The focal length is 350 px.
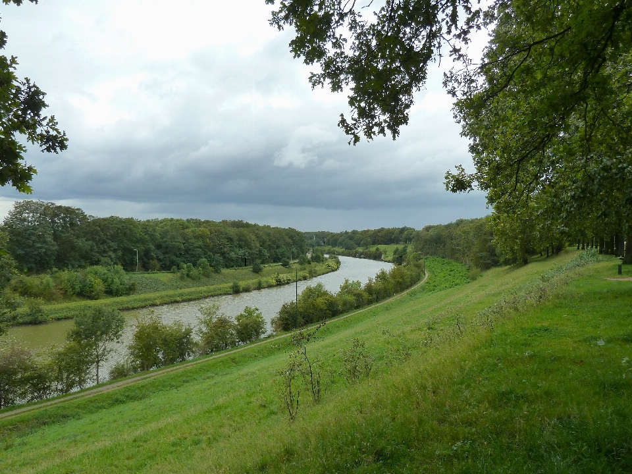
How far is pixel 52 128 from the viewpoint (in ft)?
18.6

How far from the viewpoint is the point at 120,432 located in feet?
42.7

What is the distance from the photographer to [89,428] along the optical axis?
15.0 meters

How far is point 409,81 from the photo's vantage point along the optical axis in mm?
4914

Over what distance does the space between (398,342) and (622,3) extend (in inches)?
483

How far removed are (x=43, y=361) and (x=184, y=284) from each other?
47019 mm

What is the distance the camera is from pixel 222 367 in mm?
26141

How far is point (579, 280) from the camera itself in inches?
657

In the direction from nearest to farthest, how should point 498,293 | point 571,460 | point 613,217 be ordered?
point 571,460
point 613,217
point 498,293

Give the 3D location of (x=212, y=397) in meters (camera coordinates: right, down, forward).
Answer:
(-4.47, 6.92, 15.14)

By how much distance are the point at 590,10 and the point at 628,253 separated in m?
21.4

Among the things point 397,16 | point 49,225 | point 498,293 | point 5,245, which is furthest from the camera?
point 49,225

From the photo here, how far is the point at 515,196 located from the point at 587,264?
68.9 ft

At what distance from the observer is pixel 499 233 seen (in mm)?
10078

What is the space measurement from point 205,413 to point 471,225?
6739 centimetres

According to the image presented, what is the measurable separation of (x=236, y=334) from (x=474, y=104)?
3164 centimetres

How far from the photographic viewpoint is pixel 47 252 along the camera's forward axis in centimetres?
6028

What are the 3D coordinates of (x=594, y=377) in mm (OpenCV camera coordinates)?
(4023, 2028, 5062)

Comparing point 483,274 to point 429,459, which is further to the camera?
point 483,274

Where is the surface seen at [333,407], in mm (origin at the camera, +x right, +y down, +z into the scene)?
(334, 3261, 6723)

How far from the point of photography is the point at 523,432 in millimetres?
4031

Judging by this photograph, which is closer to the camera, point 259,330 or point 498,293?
point 498,293
